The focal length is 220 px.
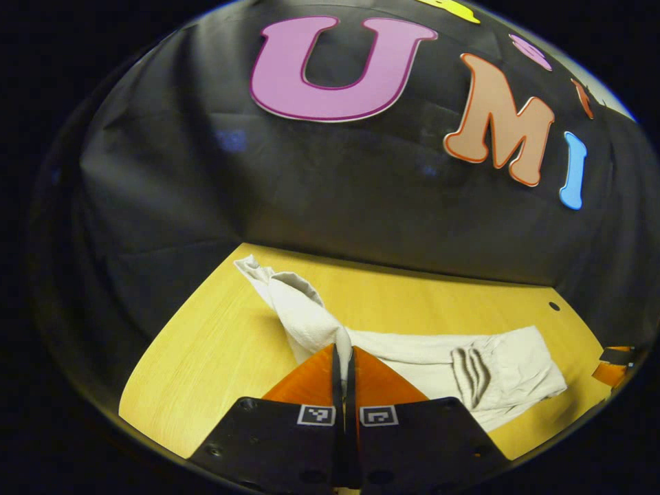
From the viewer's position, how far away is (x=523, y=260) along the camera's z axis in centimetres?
45.1

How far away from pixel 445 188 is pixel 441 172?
39mm

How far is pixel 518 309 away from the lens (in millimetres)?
427

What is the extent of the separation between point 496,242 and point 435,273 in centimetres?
19.1

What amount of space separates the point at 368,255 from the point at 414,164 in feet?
0.844

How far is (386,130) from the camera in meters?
0.332

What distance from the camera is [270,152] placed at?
0.380m

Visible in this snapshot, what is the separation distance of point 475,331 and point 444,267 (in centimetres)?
20.8

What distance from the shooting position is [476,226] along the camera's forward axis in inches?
16.26

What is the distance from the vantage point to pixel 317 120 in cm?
33.2

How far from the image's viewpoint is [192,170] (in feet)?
1.257

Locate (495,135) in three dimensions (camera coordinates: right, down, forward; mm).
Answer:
(319, -258, 287)

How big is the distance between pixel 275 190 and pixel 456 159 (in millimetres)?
370

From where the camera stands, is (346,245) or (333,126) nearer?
(333,126)

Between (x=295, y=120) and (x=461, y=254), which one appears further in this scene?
(x=461, y=254)

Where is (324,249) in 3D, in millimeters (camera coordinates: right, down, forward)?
(-14, 6, 520)

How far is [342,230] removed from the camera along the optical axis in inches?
18.60

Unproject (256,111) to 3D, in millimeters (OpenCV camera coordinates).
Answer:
(-143, -287, 323)

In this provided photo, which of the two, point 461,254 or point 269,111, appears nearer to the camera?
point 269,111

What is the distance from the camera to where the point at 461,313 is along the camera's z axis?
0.414 meters

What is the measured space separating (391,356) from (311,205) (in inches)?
13.84
